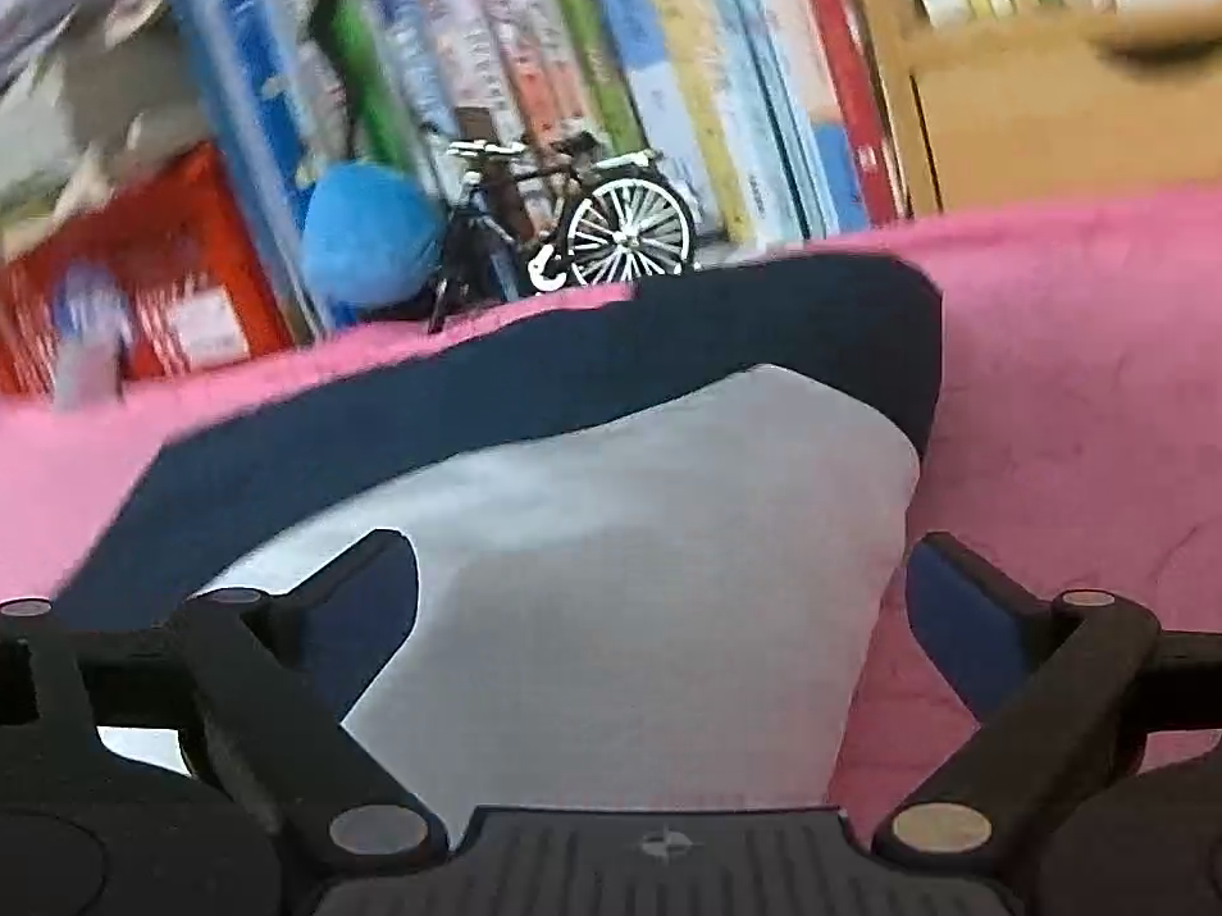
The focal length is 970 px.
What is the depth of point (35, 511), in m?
0.44
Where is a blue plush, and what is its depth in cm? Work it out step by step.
Location: (375, 229)
Opposite edges: (354, 310), (387, 169)
Apparent size = sqrt((387 - 354)^2 + (310 - 169)^2) = 145 px
True size: about 7.3 cm
Distance = focal length * true size / apparent size = 970 * 7.3 / 145 = 48.8 cm
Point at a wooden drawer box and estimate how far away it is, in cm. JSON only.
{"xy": [1108, 101], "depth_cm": 35.2}
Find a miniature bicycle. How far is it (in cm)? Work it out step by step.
Location: (618, 218)
Opposite edges: (442, 237), (670, 183)
Apparent size = sqrt((670 - 442)^2 + (237 - 183)^2) = 234 px
True size: about 11.9 cm
Distance = focal length * true size / apparent size = 970 * 11.9 / 234 = 49.3 cm
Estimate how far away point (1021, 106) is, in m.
0.37
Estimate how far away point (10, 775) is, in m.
0.05
